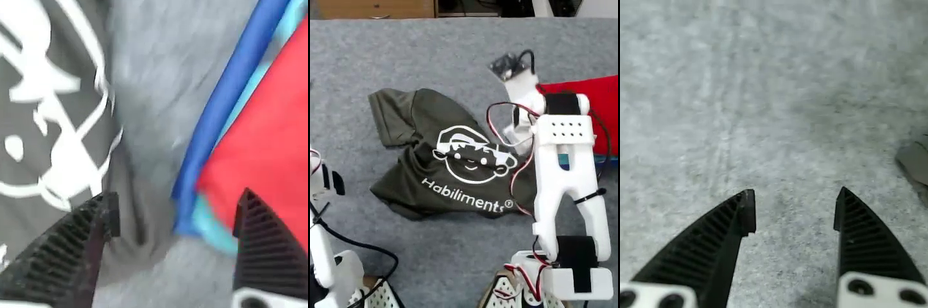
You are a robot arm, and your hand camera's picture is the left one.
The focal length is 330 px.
> Determine whether the olive shirt near (5, 108) is located at a distance greater than 100mm from the camera.
Yes
> Along the viewing direction, how far away is the point at (234, 128)?
About 178mm
> Give me the depth of the point at (2, 14).
About 187mm
> How far would I have to move to get from the point at (110, 228) to the olive shirt near (5, 108) in a straight line?
About 119mm
> How far does the point at (225, 29) lie from the point of view of this shot?
About 209mm
